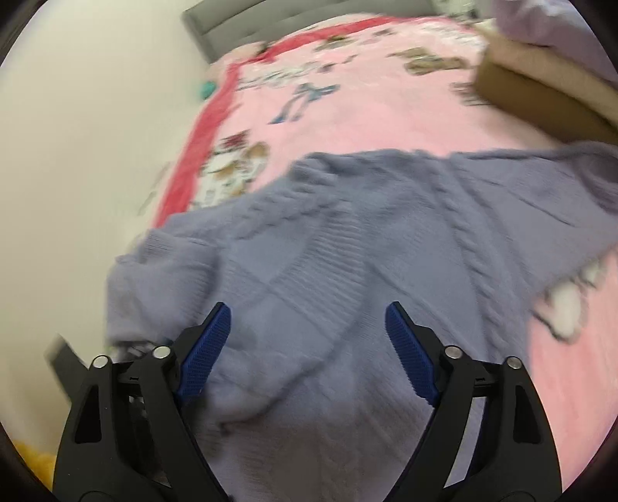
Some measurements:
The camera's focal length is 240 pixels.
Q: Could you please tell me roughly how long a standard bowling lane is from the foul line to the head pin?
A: A standard bowling lane is about 18 metres, or 60 feet, from the foul line to the head pin.
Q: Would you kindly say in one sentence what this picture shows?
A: It shows a gripper with two black, blue-padded fingers held over a greyish-blue knitted garment lying on a bed.
Q: Find the distance between the sweater at (366, 247) and the camera. Answer in m.
A: 0.230 metres
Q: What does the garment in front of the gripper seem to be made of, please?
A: Knitted yarn, perhaps wool or cotton
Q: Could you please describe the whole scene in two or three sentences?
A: A wide-angle view looks down on a bed, where a greyish-blue knitted garment is spread over pink patterned bedding with a red border. Two black gripper fingers with blue pads reach in from the bottom of the view. A pale wall runs along the left, a grey headboard is at the top, and some folded fabric or cushions sit at the upper right.
